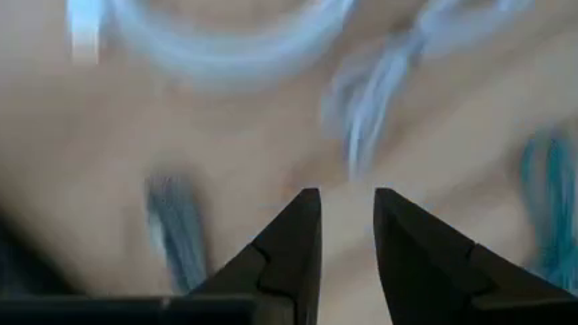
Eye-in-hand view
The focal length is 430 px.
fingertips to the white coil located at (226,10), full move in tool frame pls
4.8 cm left, 3.7 cm up, 11.9 cm forward

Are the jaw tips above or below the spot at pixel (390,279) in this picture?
above

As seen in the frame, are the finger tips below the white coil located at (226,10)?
yes

